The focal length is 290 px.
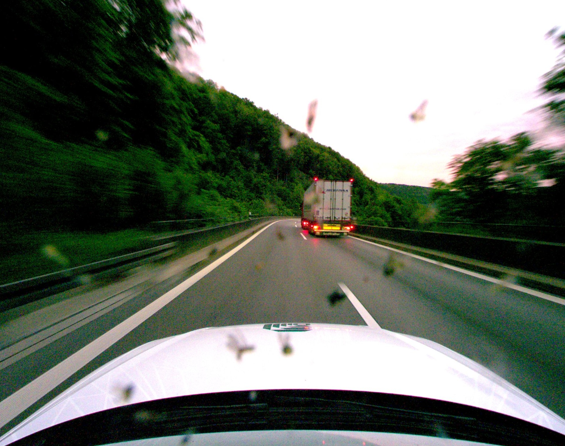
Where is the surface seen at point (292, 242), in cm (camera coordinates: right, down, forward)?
(54, 105, 1614)

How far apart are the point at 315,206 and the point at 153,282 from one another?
42.9 ft

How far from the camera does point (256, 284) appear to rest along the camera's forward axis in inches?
259

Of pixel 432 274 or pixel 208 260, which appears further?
pixel 208 260

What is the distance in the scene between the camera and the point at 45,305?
15.3 ft

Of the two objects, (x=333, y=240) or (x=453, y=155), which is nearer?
(x=333, y=240)

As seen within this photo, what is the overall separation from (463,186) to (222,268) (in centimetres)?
2887

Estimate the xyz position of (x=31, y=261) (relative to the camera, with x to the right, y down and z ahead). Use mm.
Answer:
(-5406, 810, 6286)

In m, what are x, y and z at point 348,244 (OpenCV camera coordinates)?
(3.50, 1.11, 15.24)

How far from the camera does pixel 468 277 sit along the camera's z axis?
23.1 ft

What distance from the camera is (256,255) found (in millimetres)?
10691

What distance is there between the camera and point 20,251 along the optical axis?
6733mm

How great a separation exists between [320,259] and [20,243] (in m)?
8.03

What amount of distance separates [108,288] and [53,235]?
394 centimetres

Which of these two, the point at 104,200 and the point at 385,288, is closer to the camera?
the point at 385,288

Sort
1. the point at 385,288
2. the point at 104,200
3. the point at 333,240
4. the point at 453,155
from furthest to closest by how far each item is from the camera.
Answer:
the point at 453,155, the point at 333,240, the point at 104,200, the point at 385,288

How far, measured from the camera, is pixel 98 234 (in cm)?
993

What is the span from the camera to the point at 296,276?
7.20 m

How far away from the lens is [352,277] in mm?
7063

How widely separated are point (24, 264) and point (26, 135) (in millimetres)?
6308

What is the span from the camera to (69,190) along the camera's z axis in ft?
31.9

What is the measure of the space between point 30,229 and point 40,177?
1.76 m

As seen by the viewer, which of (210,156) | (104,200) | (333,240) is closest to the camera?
(104,200)
